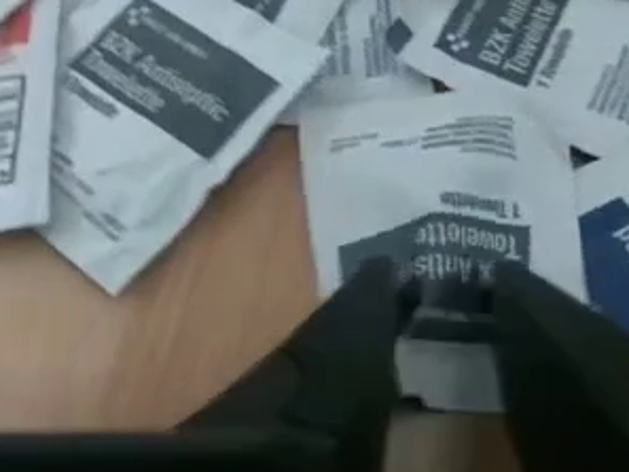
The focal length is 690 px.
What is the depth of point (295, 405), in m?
0.06
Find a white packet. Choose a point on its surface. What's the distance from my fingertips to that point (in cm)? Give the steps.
Where the fingertips would meet: at (444, 288), depth ≈ 10.9 cm
White packet: at (435, 172), depth ≈ 11.7 cm
Ahead = object depth − fingertip depth = 11.7 − 10.9 = 0.8 cm
Right of the fingertips ≈ -0.1 cm
Down from the fingertips ≈ -1.8 cm
Total distance = √(ahead² + right² + down²) = √(0.8² + (-0.1)² + (-1.8)²) = 2.0 cm
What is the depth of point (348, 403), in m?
0.06
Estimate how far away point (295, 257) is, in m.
0.12
